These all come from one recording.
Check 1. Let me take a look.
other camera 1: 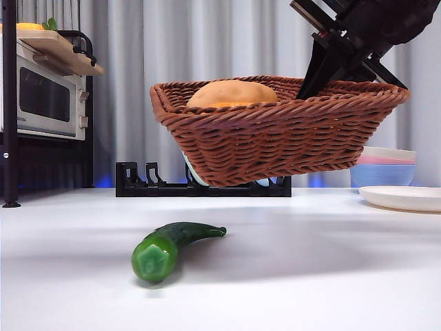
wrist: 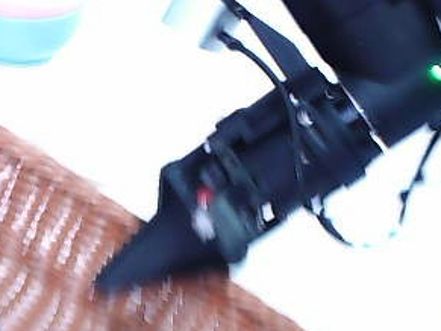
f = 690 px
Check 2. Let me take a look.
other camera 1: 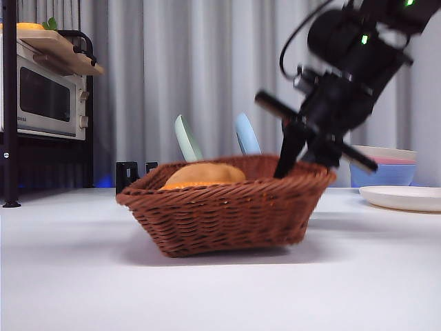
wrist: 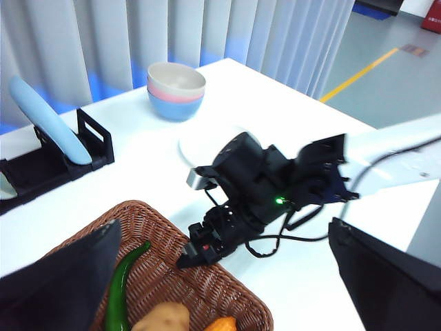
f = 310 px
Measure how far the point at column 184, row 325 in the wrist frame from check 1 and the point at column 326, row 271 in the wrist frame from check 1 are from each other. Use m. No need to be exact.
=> 0.22
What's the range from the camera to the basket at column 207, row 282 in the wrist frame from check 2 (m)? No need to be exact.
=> 0.47
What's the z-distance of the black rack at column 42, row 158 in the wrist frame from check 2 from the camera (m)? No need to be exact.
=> 0.65
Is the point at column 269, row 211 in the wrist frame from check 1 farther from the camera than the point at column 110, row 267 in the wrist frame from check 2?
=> yep
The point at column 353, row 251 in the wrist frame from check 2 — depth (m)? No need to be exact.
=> 0.11
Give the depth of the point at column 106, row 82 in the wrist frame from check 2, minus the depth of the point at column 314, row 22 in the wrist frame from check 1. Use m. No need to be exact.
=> 0.58
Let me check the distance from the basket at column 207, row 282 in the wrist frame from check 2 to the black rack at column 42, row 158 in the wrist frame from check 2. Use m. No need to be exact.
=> 0.43
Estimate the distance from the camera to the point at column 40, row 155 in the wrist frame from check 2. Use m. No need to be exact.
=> 0.65
